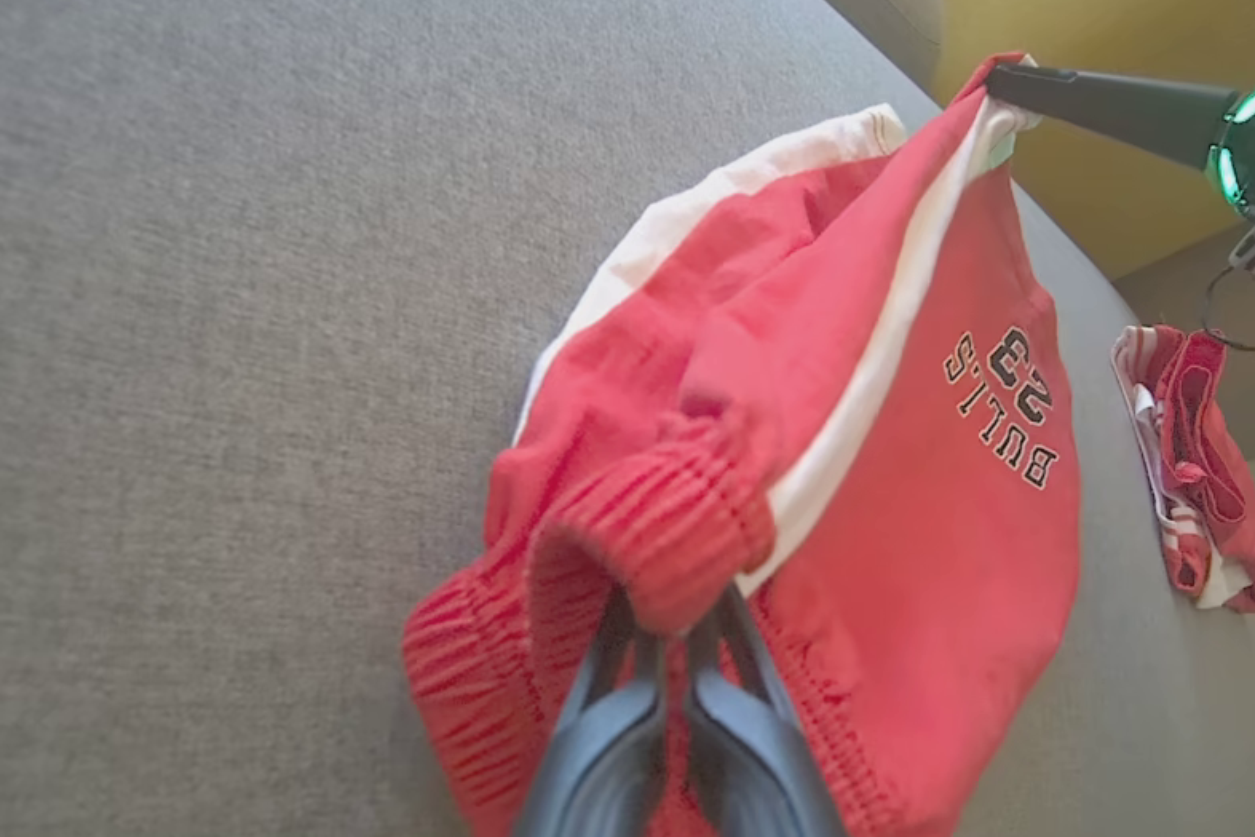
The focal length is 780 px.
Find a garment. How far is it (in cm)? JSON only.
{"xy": [1193, 489], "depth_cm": 45.5}
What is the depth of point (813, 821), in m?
0.07
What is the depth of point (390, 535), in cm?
13.7
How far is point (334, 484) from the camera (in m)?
0.13
